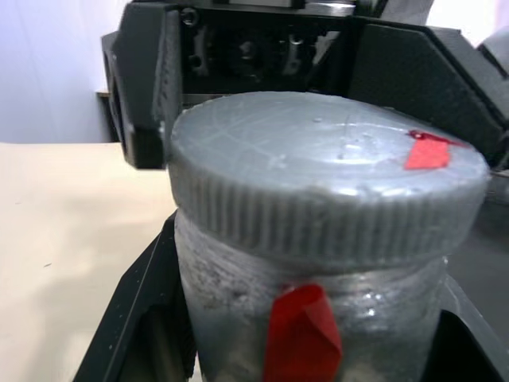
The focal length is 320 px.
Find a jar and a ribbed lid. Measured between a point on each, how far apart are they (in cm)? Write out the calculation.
Jar: pixel (296, 194), depth ≈ 5.2 cm
Ribbed lid: pixel (297, 175), depth ≈ 5.5 cm
Difference across the image ≈ 0.3 cm
Depth difference = 5.5 − 5.2 = 0.3 cm
Total distance = √(difference across the image² + depth difference²) = √(0.3² + 0.3²) = 0.4 cm
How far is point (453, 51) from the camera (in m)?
0.063
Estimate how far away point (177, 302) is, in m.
0.064
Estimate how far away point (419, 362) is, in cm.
6.2
